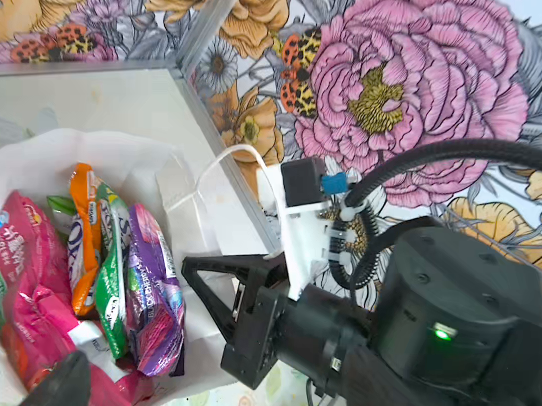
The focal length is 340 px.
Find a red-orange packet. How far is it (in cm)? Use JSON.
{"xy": [82, 246], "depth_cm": 28.2}
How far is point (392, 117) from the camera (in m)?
0.559
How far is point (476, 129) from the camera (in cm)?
48.3
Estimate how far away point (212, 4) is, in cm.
74.5
